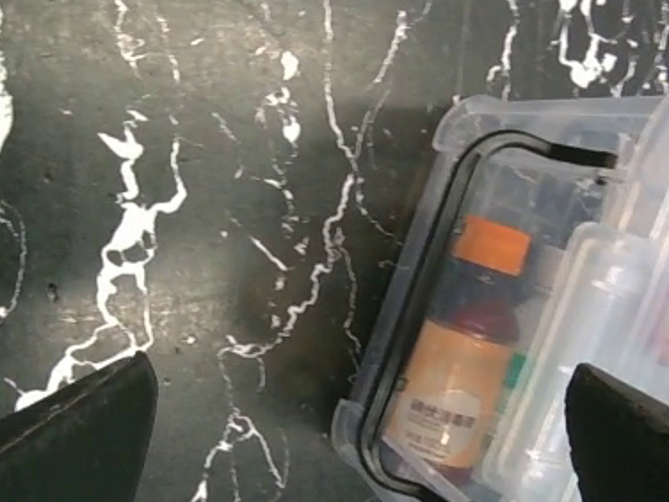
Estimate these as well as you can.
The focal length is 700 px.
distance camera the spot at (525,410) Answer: Approximately 163mm.
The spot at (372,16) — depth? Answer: The spot at (372,16) sits about 252mm away.
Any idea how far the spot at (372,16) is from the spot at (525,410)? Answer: 153mm or so.
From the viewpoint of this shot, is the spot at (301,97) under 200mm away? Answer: no
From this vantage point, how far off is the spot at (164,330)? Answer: Its depth is about 243mm.
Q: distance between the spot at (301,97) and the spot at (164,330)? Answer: They're about 94mm apart.
